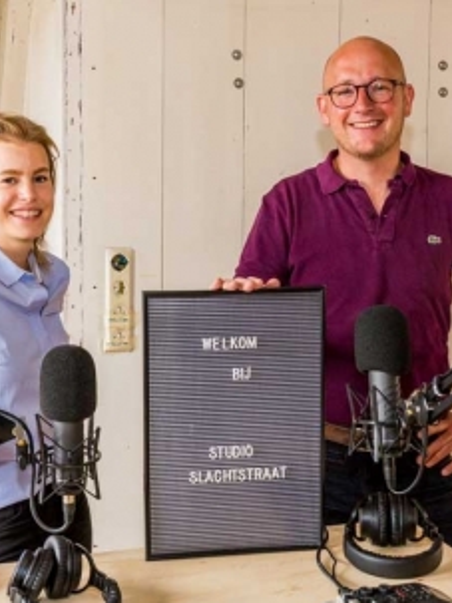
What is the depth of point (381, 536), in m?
1.41
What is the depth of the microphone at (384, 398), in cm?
123.5
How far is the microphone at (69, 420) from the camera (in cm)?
114.0
